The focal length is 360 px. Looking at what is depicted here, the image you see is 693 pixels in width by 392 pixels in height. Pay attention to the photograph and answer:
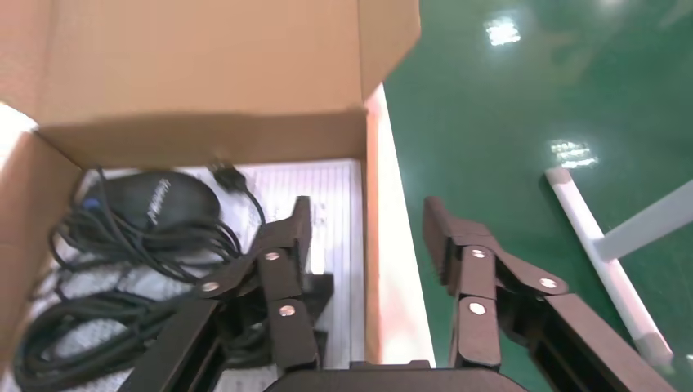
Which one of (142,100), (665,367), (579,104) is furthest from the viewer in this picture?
(579,104)

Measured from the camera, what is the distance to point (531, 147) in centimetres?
103.3

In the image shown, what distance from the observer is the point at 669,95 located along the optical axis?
1.081 m

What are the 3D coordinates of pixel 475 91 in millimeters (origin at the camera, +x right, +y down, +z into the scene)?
(402, -347, 1129)

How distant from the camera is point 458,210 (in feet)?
3.167

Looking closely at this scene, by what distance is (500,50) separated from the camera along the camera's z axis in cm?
119.4

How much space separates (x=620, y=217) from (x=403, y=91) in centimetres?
70.5

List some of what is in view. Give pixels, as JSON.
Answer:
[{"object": "paper", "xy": [328, 189]}]

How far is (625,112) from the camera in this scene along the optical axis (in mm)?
1064

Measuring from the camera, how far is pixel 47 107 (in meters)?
0.248

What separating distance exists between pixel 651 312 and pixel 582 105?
1.995ft

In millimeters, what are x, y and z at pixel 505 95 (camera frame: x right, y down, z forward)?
(493, -330, 1116)

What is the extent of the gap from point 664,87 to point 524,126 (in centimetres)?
47.1

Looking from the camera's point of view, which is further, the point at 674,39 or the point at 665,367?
the point at 674,39

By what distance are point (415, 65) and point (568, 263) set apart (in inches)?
29.58

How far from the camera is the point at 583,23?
122.3 cm

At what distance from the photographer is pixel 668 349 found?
767 millimetres

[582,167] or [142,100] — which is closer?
[142,100]
